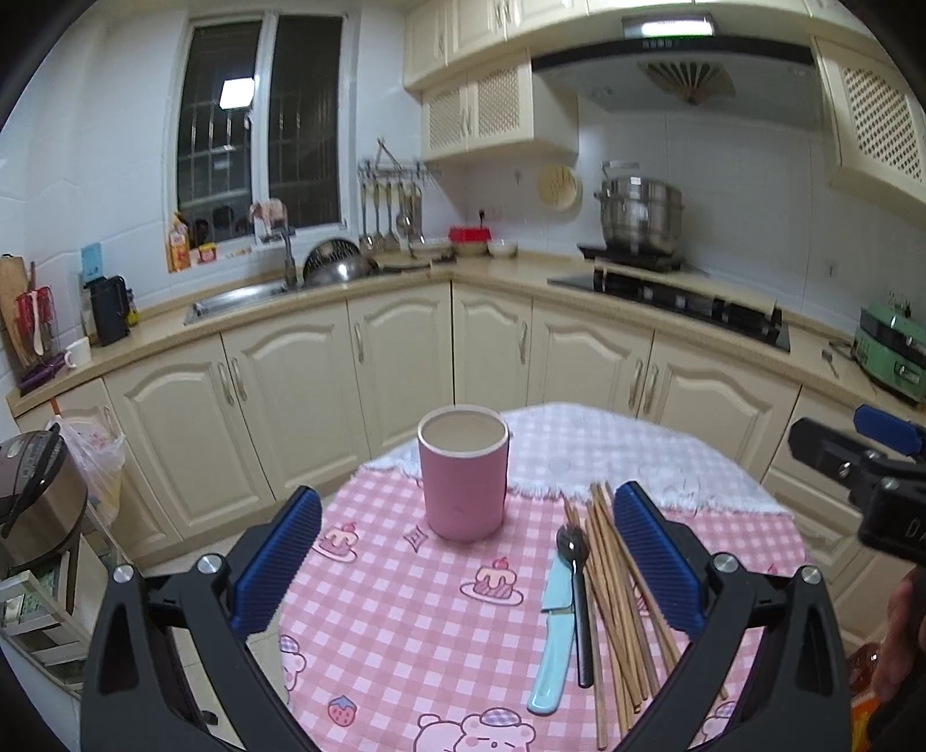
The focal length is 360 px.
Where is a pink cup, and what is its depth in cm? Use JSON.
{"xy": [461, 439], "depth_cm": 35.0}
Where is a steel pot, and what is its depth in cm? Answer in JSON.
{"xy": [641, 210], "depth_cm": 88.6}
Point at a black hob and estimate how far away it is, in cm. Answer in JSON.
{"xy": [699, 306], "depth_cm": 87.0}
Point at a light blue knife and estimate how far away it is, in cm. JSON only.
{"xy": [557, 593], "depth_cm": 26.4}
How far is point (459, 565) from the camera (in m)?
0.302
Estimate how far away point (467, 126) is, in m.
1.318
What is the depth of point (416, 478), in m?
0.413
